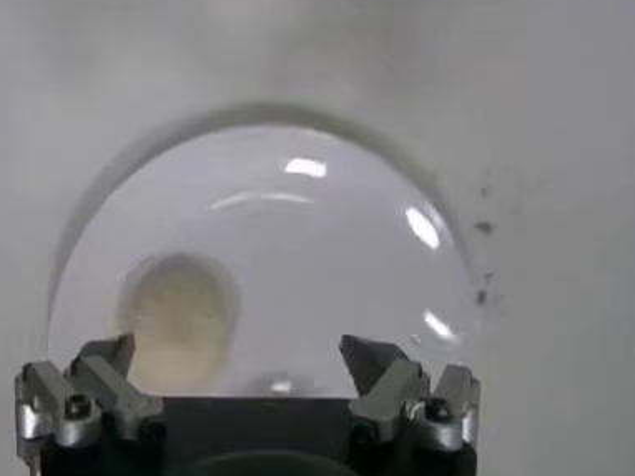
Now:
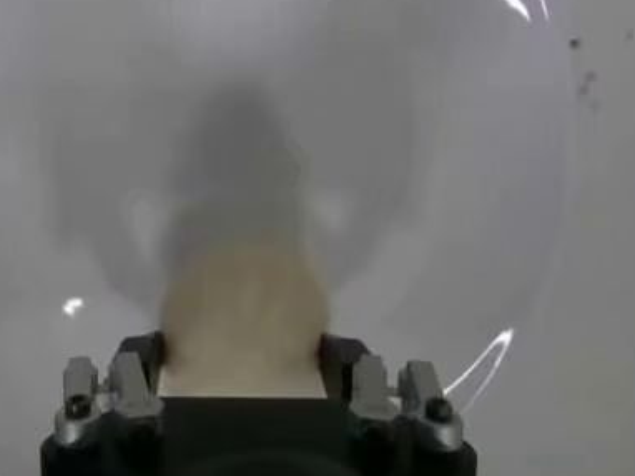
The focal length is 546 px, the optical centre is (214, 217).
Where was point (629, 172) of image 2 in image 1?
[525, 355]
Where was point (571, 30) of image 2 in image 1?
[486, 267]
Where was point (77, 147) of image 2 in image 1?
[189, 332]
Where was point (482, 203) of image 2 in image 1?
[431, 374]
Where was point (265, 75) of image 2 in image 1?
[300, 293]
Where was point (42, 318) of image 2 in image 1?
hidden
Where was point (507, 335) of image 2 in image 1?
hidden
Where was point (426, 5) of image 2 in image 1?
[396, 256]
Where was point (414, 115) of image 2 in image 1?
[389, 318]
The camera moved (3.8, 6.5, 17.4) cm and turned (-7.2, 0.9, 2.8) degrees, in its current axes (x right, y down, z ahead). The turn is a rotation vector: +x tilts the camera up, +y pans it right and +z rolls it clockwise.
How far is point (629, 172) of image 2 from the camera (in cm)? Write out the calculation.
In image 1: (525, 355)
Lens distortion: small
Without the rotation = (525, 355) rotated by (7.2, -0.9, -2.8) degrees = (512, 269)
Shift in x = 512 - 629 = -117 px
Pixels from centre = 512 - 214 = 298 px
Depth = (focal length × move right - pixels from centre × move ahead) / shift = (546 × 3.8 - 298 × 17.4) / (-117) = (2074.8 - 5185.2) / (-117) = -3110.4 / (-117) = 26.6 cm
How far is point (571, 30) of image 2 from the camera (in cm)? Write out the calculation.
In image 1: (486, 267)
Lens distortion: small
Without the rotation = (486, 267) rotated by (7.2, -0.9, -2.8) degrees = (475, 185)
Shift in y = 185 - 30 = 155 px
Pixels from centre = 185 - 217 = -32 px
Depth = (focal length × move down - pixels from centre × move ahead) / shift = (546 × 6.5 - (-32) × 17.4) / 155 = (3549 - (-556.8)) / 155 = 4105.8 / 155 = 26.5 cm
